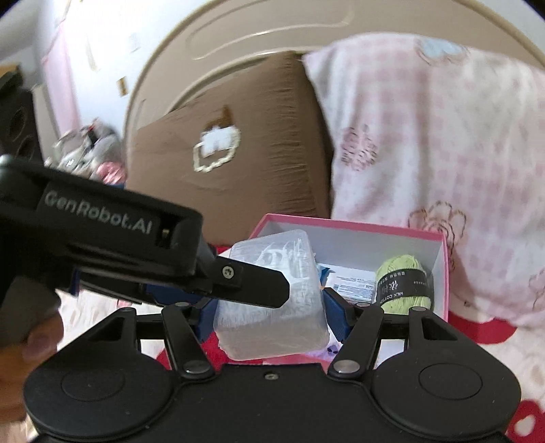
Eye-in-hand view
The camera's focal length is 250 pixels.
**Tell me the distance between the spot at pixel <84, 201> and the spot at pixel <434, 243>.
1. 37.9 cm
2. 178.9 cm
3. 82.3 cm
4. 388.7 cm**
1

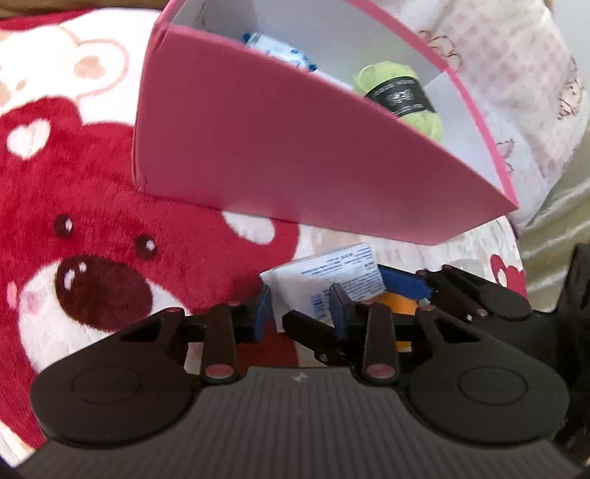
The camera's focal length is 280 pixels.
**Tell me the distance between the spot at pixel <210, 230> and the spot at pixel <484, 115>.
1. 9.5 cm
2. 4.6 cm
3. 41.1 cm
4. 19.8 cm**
3

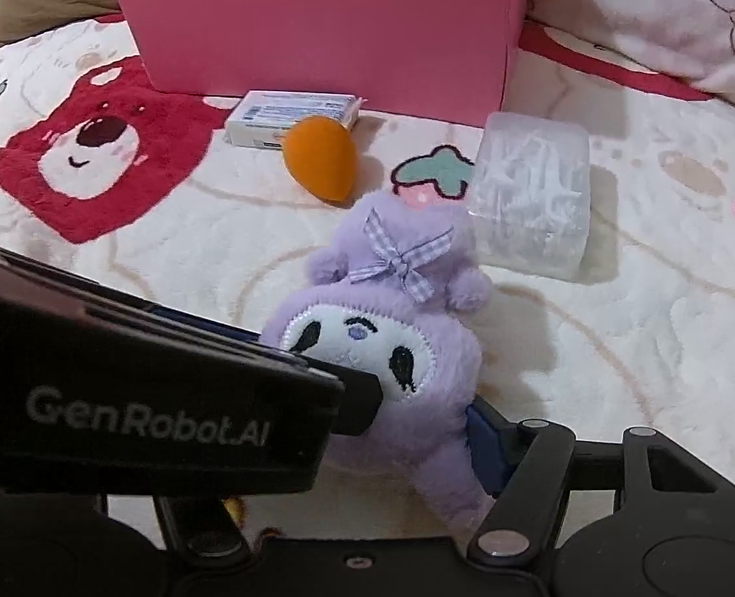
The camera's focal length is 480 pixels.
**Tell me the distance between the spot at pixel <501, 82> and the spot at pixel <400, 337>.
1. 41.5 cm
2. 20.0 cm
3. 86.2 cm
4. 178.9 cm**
2

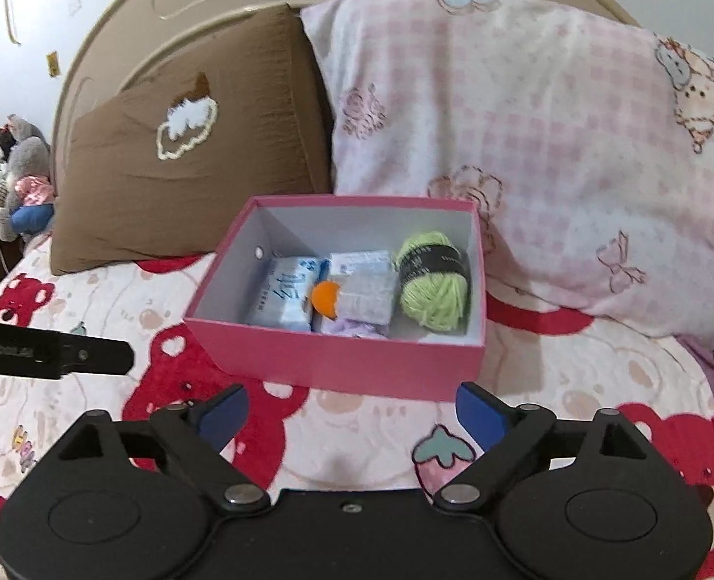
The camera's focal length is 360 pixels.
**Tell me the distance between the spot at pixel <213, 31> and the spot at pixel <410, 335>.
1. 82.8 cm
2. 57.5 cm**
2

